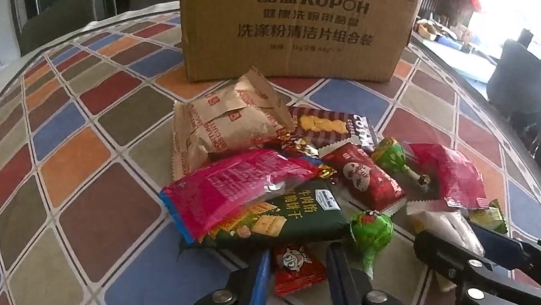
### Relative to the green lollipop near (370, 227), is the camera's pointing error a rightward one?
no

### Pushing it away from the image centre, which direction does the green lollipop go: right or left?
right

### To drag the red snack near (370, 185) away from the centre of the photo, which way should it be pulled, left or right?
right

